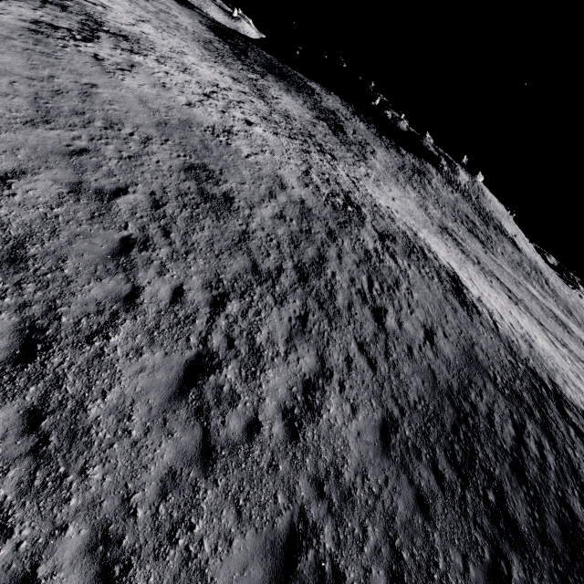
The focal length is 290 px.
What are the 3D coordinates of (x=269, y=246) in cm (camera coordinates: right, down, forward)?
(-90, -181, 1172)

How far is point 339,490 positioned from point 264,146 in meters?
18.8

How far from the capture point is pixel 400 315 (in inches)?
526

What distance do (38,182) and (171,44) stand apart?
25435mm

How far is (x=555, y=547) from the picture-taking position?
8695mm

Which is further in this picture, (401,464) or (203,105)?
(203,105)

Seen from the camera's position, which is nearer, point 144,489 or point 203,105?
point 144,489

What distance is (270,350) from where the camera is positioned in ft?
27.9

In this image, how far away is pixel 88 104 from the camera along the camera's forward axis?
1124 centimetres

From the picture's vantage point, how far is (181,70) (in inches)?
797

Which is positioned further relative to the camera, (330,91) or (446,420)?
(330,91)

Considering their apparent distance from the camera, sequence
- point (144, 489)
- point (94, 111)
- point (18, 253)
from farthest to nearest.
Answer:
point (94, 111) > point (18, 253) > point (144, 489)

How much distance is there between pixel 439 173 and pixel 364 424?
255 feet

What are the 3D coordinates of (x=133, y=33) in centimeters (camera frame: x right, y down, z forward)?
(-1089, -1779, 2008)

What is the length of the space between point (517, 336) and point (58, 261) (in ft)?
81.9

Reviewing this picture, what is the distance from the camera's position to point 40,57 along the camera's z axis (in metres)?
11.4

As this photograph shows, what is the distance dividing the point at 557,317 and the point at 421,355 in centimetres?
4619

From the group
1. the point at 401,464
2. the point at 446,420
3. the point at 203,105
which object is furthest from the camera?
the point at 203,105

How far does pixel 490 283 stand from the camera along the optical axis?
31.2m

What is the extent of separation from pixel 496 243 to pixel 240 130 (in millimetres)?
59046

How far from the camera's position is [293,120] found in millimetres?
35281

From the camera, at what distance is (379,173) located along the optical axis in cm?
4375

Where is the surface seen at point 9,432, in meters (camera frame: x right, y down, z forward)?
(-4.68, 2.32, 4.84)
